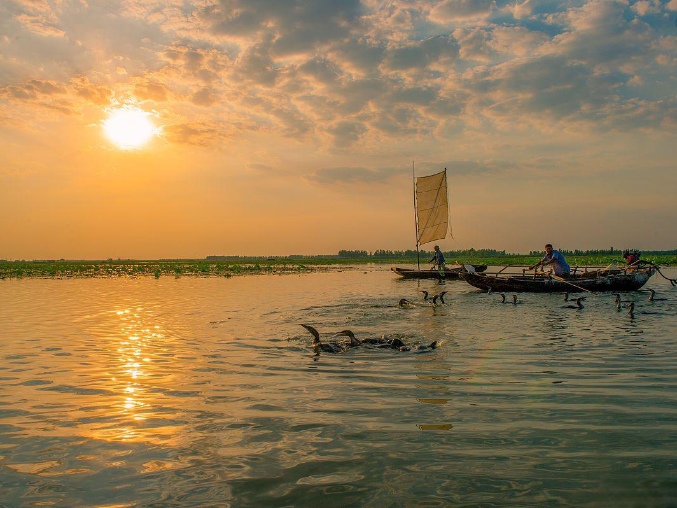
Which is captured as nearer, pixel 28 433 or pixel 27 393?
pixel 28 433

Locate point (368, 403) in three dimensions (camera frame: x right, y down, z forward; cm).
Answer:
(37, 189, 579)

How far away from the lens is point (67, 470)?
3.89 metres

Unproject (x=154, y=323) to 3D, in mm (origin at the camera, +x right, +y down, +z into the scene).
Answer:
(-5766, 2168, 14131)

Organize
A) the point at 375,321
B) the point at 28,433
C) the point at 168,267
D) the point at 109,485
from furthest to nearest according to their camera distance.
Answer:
1. the point at 168,267
2. the point at 375,321
3. the point at 28,433
4. the point at 109,485

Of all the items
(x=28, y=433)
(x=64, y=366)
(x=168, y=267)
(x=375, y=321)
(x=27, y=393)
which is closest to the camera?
(x=28, y=433)

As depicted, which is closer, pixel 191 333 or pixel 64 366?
pixel 64 366

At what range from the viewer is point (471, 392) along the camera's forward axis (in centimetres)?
618

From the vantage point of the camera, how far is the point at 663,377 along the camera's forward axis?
22.5ft

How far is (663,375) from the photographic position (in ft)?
23.0

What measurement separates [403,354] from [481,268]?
22.9 meters

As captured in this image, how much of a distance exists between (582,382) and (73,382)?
25.2 ft

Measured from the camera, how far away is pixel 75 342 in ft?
35.2

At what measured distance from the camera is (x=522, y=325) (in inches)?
502

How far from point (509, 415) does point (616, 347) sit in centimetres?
551

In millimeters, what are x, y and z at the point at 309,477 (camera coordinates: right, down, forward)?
(-240, 1844, 3757)

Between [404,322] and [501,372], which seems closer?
[501,372]

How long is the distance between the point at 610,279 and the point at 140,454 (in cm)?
2292

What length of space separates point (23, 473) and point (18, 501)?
0.54 meters

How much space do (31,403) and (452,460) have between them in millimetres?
5440

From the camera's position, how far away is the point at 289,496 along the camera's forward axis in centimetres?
345

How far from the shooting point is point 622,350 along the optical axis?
353 inches

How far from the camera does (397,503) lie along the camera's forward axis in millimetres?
3335
